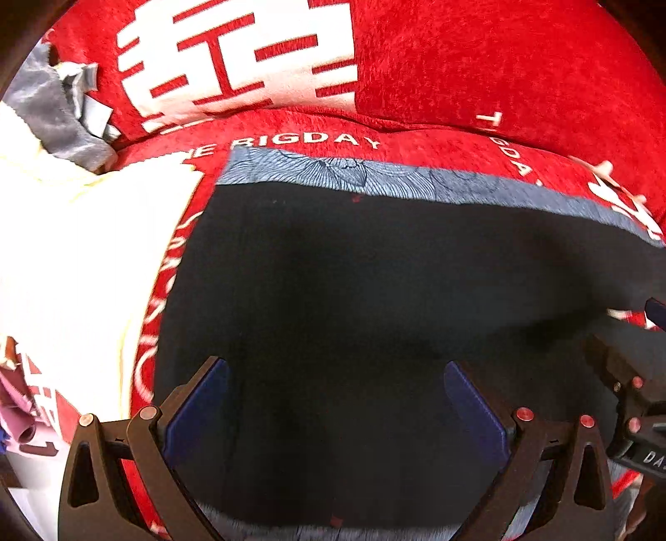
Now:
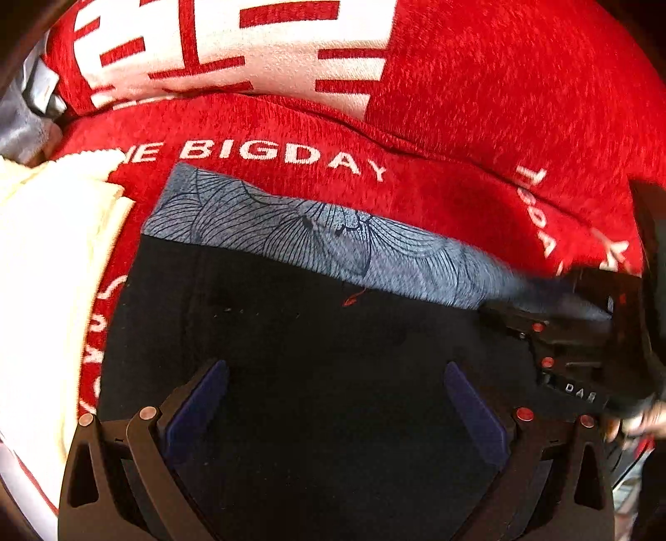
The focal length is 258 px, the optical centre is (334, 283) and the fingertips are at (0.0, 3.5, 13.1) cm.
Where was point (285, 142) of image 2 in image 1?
[303, 132]
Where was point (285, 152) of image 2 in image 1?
[303, 137]
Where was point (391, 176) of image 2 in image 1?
[383, 146]
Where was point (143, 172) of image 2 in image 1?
[205, 160]
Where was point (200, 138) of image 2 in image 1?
[243, 137]
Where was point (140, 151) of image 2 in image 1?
[198, 150]
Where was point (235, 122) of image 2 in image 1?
[265, 126]
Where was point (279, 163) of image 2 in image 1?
[301, 143]
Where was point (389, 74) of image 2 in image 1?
[362, 74]
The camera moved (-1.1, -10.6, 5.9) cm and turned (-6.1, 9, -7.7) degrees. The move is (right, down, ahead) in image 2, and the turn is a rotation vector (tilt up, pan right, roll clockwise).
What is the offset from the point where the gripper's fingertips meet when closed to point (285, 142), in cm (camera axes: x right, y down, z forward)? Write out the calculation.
In image 1: (303, 132)
Lens distortion: too large to triangulate
Depth ≈ 20.6 cm
Right of the camera ≈ -4.4 cm
Down from the camera ≈ -12.9 cm
From the fingertips = (right, down, depth) − fingertips = (-4.4, -12.9, 20.6) − (0.0, 3.5, 13.1) = (-4.4, -16.4, 7.5) cm
Would the fingertips close on that exact spot? no
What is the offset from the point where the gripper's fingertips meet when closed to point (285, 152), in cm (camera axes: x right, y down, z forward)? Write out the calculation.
In image 1: (303, 137)
Lens distortion: too large to triangulate
Depth ≈ 20.3 cm
Right of the camera ≈ -4.3 cm
Down from the camera ≈ -11.6 cm
From the fingertips = (right, down, depth) − fingertips = (-4.3, -11.6, 20.3) − (0.0, 3.5, 13.1) = (-4.3, -15.1, 7.2) cm
Would the fingertips close on that exact spot? no
